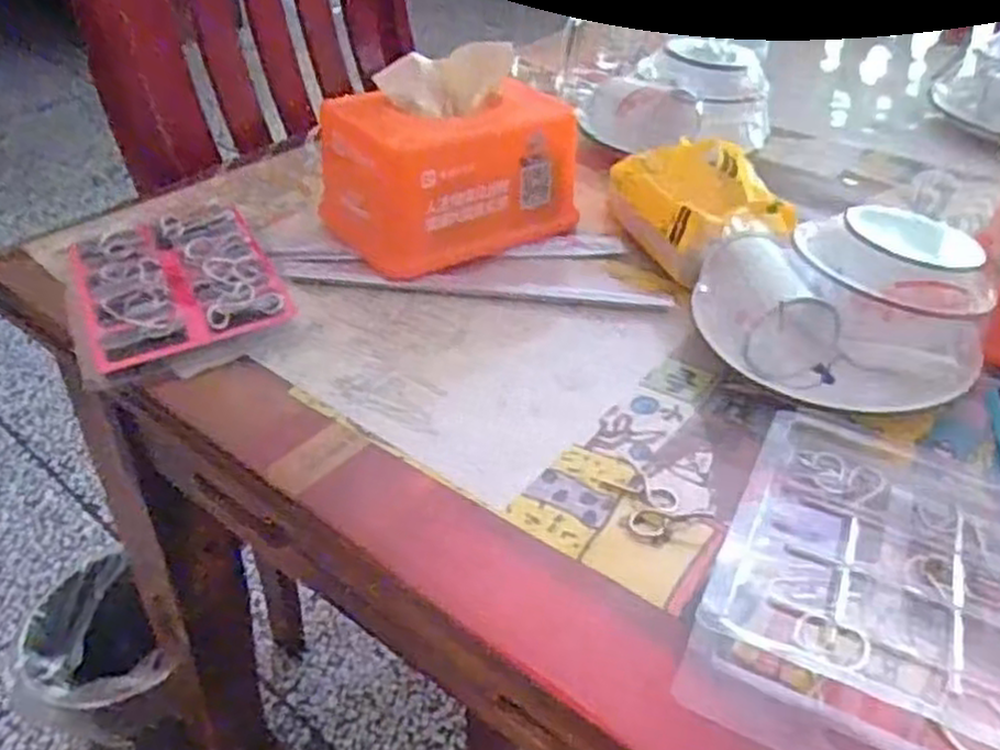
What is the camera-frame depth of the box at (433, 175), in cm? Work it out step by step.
Edge pixels: (321, 157), (577, 157)
Physical size across the view ≈ 17.4 cm
Size in the image = 577 - 321 = 256 px
Focal length ≈ 820 px
Depth = focal length × physical size / size in the image = 820 × 17.4 / 256 = 55.7 cm
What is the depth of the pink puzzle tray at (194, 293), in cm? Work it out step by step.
Edge pixels: (71, 332), (275, 266)
Physical size across the view ≈ 13.5 cm
Size in the image = √((275 - 71)² + (332 - 266)²) = 214 px
Depth = focal length × physical size / size in the image = 820 × 13.5 / 214 = 51.7 cm
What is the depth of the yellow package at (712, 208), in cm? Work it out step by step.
Edge pixels: (626, 232), (752, 163)
Physical size across the view ≈ 9.9 cm
Size in the image = √((752 - 626)² + (232 - 163)²) = 144 px
Depth = focal length × physical size / size in the image = 820 × 9.9 / 144 = 56.4 cm
